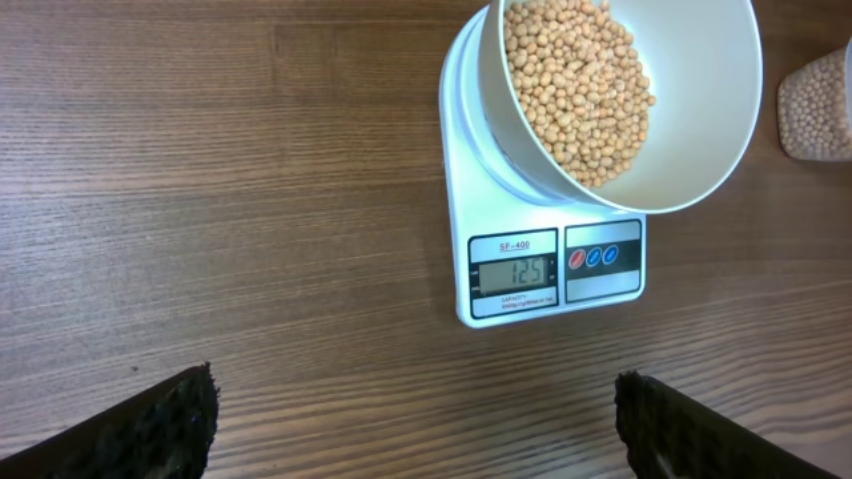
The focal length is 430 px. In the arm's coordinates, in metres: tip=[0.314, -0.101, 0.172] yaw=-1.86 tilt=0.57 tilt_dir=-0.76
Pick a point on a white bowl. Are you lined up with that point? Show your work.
White bowl: pixel (696, 35)
Spot straight below the gripper: (343, 306)
Gap right in the picture ≈ 0.204 m
Gap up in the picture ≈ 0.169 m
Picture right, in the arm's axes = (cos(yaw), sin(yaw)) = (cos(-1.86), sin(-1.86)) = (-0.285, -0.958)
Picture up, in the arm's axes = (-sin(yaw), cos(yaw)) = (0.958, -0.285)
Move = gap right × picture right + gap up × picture up = 0.204 × (-0.285, -0.958) + 0.169 × (0.958, -0.285) = (0.104, -0.244) m
Goal = tip + move = (0.314, -0.101) + (0.104, -0.244) = (0.418, -0.345) m
Distance to move = √(0.104² + (-0.244)²) = 0.265 m
Lined up (within 0.02 m)? 0.265 ≥ 0.02, so no
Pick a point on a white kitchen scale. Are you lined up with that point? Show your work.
White kitchen scale: pixel (549, 250)
Spot straight below the gripper: (343, 306)
Gap right in the picture ≈ 0.136 m
Gap up in the picture ≈ 0.036 m
Picture right, in the arm's axes = (cos(yaw), sin(yaw)) = (cos(-1.86), sin(-1.86)) = (-0.285, -0.958)
Picture up, in the arm's axes = (-sin(yaw), cos(yaw)) = (0.958, -0.285)
Move = gap right × picture right + gap up × picture up = 0.136 × (-0.285, -0.958) + 0.036 × (0.958, -0.285) = (-0.004, -0.141) m
Goal = tip + move = (0.314, -0.101) + (-0.004, -0.141) = (0.310, -0.242) m
Distance to move = √((-0.004)² + (-0.141)²) = 0.141 m
Lined up (within 0.02 m)? 0.141 ≥ 0.02, so no
